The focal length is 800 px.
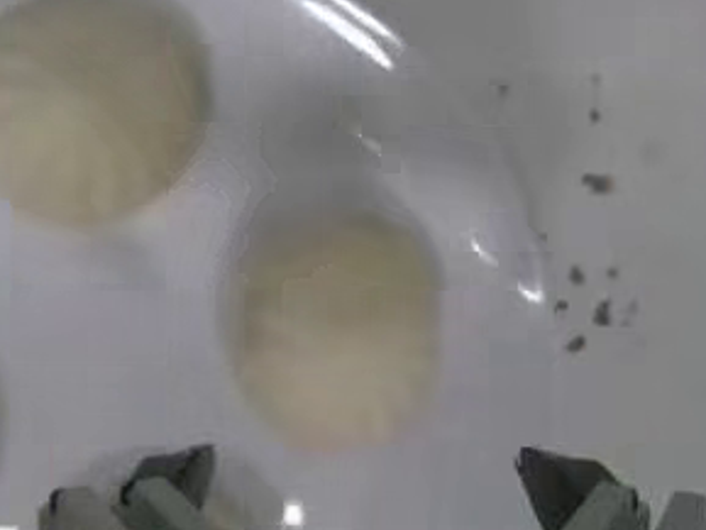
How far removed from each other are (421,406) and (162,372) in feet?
0.320

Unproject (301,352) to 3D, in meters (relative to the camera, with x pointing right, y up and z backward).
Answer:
(-0.019, -0.033, -0.295)

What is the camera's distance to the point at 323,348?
297 millimetres

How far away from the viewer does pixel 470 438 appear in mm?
308

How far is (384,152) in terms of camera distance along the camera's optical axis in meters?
0.295

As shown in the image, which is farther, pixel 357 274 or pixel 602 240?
pixel 602 240

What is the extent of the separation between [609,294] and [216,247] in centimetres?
16.1

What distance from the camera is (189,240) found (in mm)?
287

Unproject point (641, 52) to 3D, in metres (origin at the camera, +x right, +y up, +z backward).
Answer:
(0.120, 0.088, -0.336)

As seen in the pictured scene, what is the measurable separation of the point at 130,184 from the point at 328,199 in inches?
2.80

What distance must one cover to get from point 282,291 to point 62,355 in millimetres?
81

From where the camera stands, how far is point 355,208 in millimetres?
297

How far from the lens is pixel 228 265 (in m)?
0.290

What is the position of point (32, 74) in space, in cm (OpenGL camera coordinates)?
(-11.0, 6.5, -27.2)

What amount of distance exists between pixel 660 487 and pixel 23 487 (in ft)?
0.816

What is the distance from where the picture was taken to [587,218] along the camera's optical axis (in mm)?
328

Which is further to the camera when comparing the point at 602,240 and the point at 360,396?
the point at 602,240

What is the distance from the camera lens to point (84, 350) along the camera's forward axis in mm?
279

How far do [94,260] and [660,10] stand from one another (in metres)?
0.251

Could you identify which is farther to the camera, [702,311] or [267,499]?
[702,311]

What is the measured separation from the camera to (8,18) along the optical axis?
26.6 centimetres
